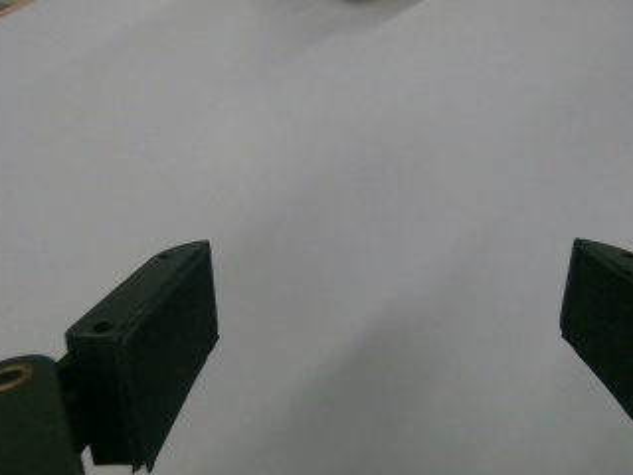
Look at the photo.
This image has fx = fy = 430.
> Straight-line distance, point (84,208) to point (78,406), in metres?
That's roughly 0.165 m.
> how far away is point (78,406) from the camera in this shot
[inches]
Looks like 2.7 in.
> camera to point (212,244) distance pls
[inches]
That's 7.2 in.
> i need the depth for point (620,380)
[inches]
It's about 3.1 in away.
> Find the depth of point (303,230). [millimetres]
178 mm or so.
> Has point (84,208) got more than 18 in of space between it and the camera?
no
